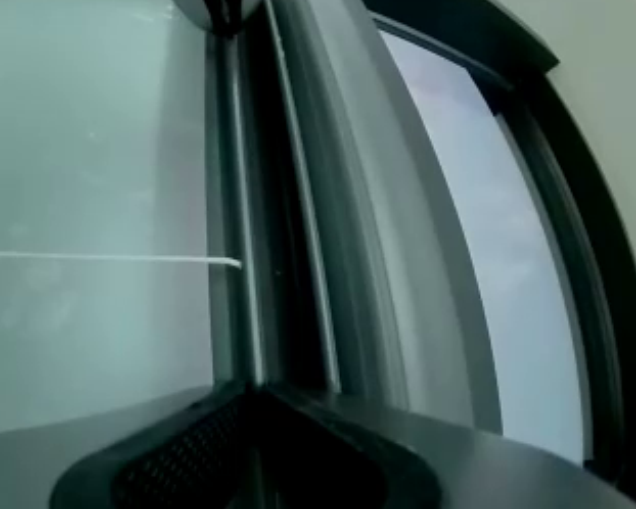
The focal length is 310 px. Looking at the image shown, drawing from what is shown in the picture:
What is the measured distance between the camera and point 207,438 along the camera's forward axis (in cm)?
7.7

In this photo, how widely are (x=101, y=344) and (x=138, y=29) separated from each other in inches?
10.93

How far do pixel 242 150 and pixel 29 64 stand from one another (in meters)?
0.223

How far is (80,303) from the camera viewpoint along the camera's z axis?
0.139 m

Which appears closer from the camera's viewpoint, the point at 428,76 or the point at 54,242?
the point at 54,242

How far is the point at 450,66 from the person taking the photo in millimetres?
542

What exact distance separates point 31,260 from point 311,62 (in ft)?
0.629

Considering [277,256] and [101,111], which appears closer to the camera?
[277,256]

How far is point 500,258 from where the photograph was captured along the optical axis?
0.408 m

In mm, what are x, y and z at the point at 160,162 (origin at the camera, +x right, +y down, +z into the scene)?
(-107, -63, 187)

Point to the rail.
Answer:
(230,217)

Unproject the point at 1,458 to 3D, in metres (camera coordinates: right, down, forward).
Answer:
(-0.169, 0.124, 0.100)

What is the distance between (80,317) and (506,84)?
0.876 metres

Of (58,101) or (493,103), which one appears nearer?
(58,101)

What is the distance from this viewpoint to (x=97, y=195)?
6.28 inches

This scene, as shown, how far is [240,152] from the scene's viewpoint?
131 mm

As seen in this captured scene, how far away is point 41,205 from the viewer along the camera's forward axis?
140mm

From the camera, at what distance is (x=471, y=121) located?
0.500 metres
